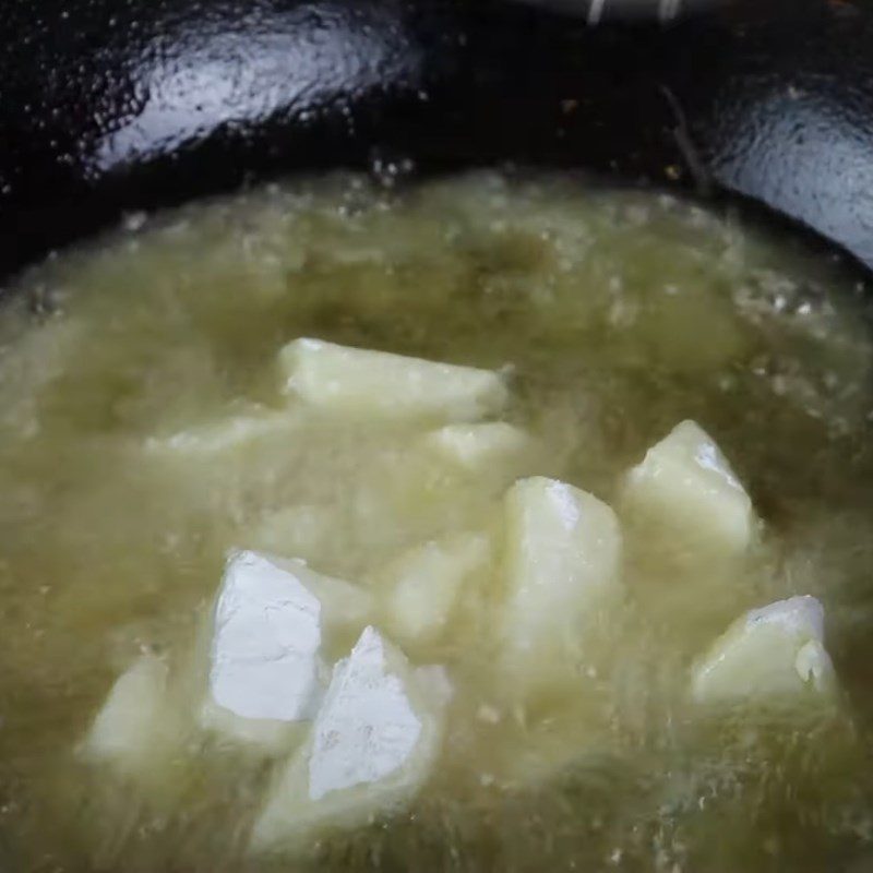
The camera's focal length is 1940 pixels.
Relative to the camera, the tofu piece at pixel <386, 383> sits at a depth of 16 in.
